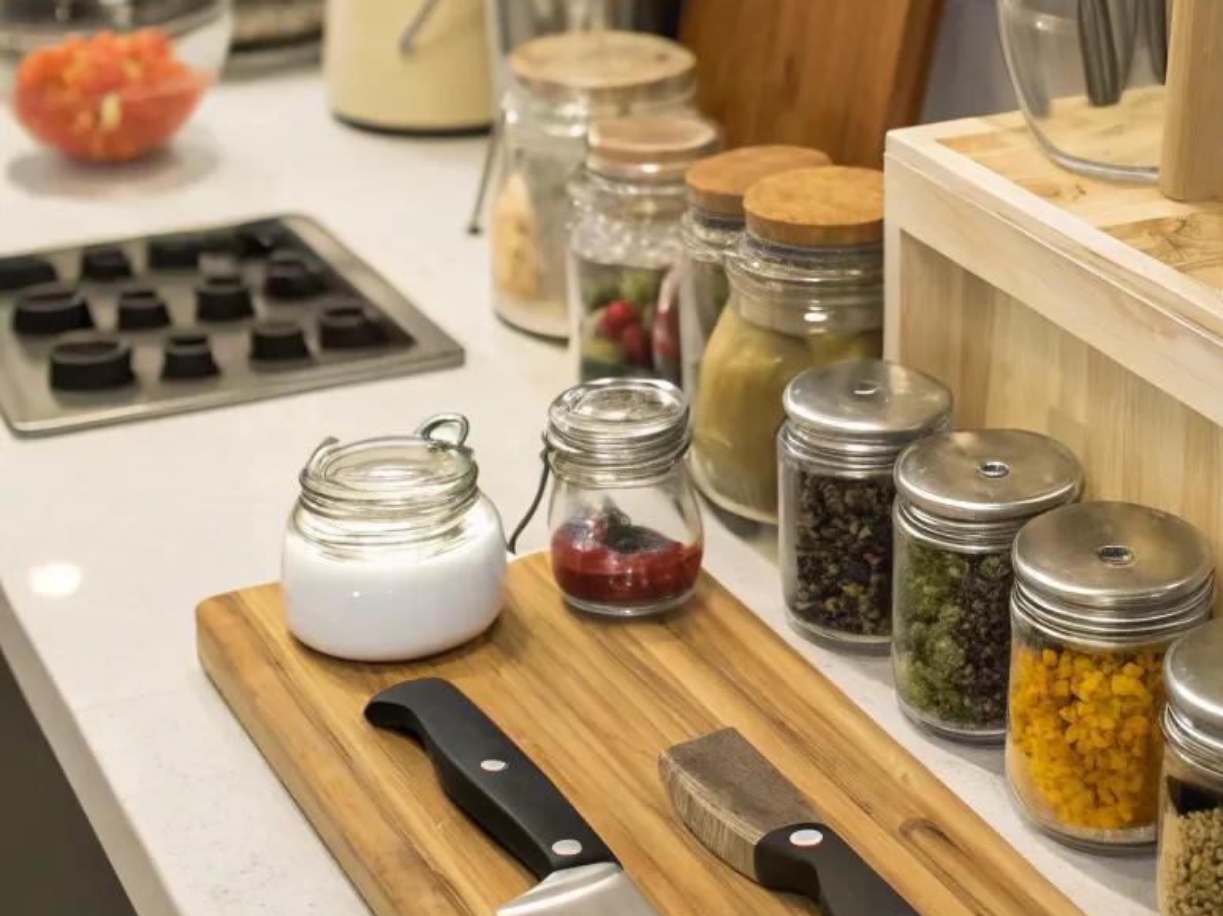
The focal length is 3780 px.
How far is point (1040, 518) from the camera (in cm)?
129.6
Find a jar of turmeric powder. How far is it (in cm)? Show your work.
Position in the image: (1097, 665)
Edge pixels: (1075, 842), (1117, 502)
Apparent size = √((1117 − 1075)² + (842 − 502)²) = 343 px
Real size ≈ 11.4 cm
Depth = focal length × real size ÷ apparent size = 3780 × 11.4 ÷ 343 = 125.6 cm
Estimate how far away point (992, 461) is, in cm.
133.5
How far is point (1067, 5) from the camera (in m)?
1.416
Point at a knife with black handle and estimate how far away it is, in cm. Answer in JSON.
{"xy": [848, 907], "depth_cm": 119.5}
